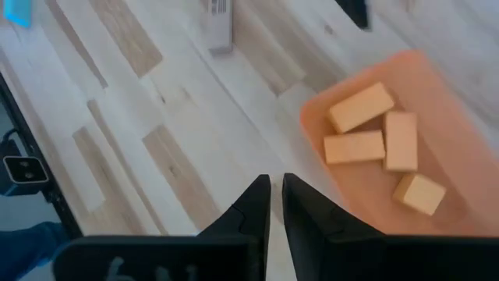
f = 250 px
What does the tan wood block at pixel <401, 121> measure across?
Roughly 32 mm

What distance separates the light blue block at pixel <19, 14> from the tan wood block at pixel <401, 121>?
Roughly 573 mm

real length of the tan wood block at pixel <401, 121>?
Roughly 63 mm

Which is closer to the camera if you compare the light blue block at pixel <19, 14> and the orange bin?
The orange bin

